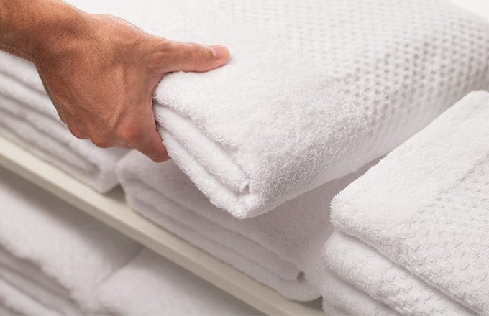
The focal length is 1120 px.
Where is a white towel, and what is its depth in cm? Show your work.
Position in the image: (229, 235)
Opposite edges: (119, 179), (320, 253)
Size in pixels = √((320 − 119)² + (253 − 179)²) = 214 px
Physical size ≈ 21.0 cm
Distance from the camera = focal length × physical size / size in pixels = 1120 × 21.0 / 214 = 109.9 cm
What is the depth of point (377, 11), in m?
1.085
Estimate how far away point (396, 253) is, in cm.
92.2
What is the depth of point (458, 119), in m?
1.010
